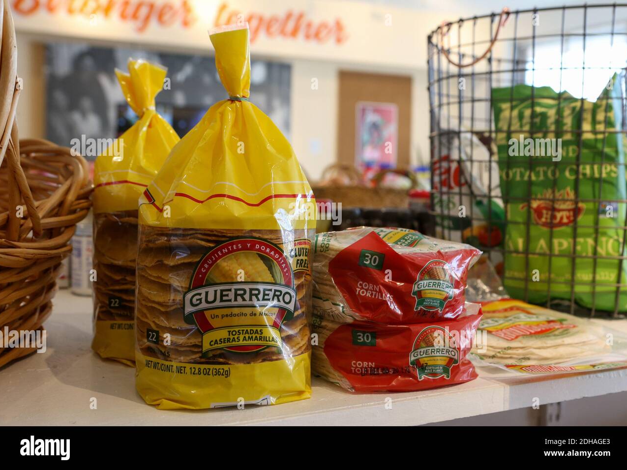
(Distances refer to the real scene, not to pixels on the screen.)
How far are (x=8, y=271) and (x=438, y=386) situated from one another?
1.55 ft

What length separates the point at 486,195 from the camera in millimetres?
905

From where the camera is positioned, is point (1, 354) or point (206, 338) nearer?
point (206, 338)

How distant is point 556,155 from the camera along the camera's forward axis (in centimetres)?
87

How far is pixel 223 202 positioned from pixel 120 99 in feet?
15.5

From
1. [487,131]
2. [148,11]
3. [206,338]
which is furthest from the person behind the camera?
[148,11]

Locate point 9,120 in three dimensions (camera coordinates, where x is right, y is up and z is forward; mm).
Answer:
(-284, 107, 530)

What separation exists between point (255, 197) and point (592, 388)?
0.44 metres

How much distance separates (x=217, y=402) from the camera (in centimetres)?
53

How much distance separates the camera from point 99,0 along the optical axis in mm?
4439

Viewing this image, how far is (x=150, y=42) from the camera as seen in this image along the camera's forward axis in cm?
458

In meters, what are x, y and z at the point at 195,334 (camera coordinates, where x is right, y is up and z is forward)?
(-0.11, -0.09, 0.53)

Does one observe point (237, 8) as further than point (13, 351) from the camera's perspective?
Yes

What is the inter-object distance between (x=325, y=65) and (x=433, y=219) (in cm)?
483

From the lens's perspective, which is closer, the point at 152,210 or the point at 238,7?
the point at 152,210

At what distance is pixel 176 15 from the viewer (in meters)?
4.60

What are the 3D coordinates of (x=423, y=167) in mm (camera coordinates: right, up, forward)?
(747, 457, 3843)

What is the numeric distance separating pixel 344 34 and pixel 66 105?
8.20ft

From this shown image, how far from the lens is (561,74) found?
0.86 meters

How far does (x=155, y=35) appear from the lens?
4.57 meters

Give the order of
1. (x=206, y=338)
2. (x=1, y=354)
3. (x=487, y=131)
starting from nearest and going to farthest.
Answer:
(x=206, y=338)
(x=1, y=354)
(x=487, y=131)

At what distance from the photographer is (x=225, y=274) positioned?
52 centimetres

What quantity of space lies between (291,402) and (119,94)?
4.71 m
